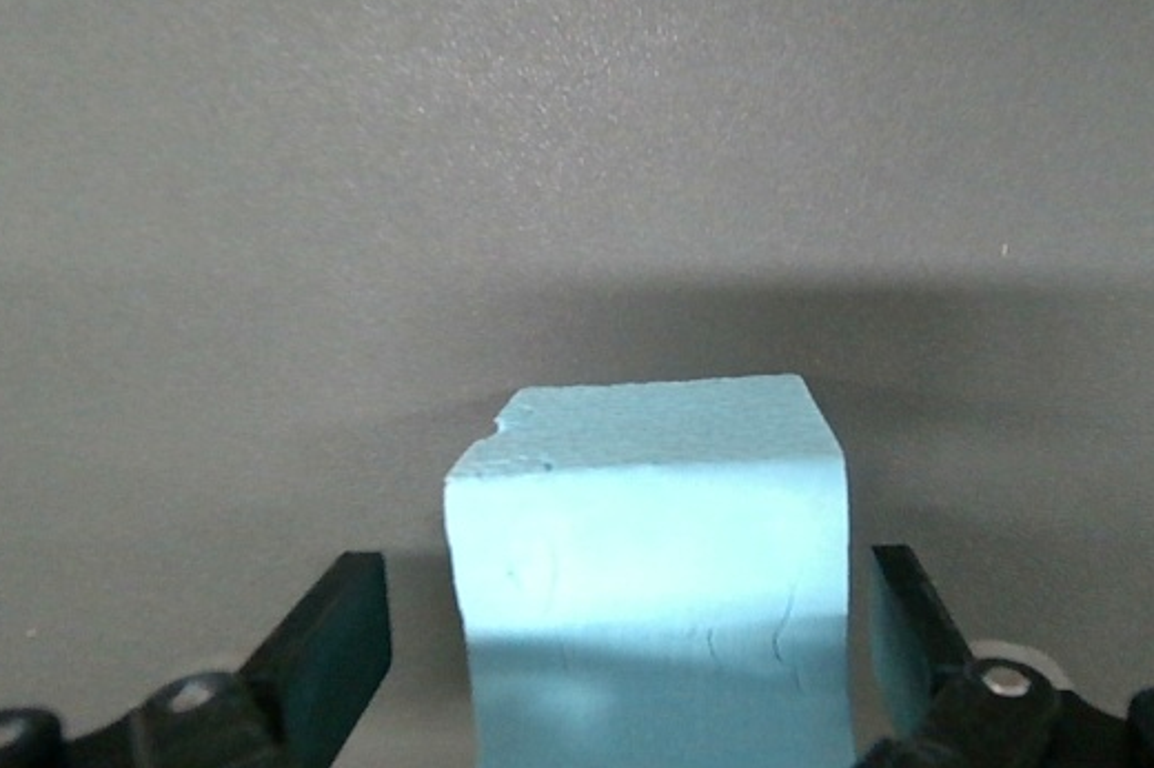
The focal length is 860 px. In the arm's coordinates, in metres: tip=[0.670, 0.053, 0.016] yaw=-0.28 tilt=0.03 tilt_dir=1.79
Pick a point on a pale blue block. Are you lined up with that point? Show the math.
Pale blue block: at (646, 533)
Going straight down, the gripper lands at: (632, 607)
Gap right in the image ≈ 0.007 m
Gap up in the image ≈ 0.031 m
Image right, in the arm's axes = (cos(yaw), sin(yaw)) = (cos(-0.28), sin(-0.28)) = (0.961, -0.276)
Image up, in the arm's axes = (-sin(yaw), cos(yaw)) = (0.276, 0.961)
Move = gap right * image right + gap up * image up = 0.007 * (0.961, -0.276) + 0.031 * (0.276, 0.961) = (0.015, 0.028) m
New position = tip + move = (0.670, 0.053) + (0.015, 0.028) = (0.685, 0.081) m
Length of the move = sqrt(0.015^2 + 0.028^2) = 0.032 m
Lined up (within 0.02 m)? 0.032 >= 0.02, so no
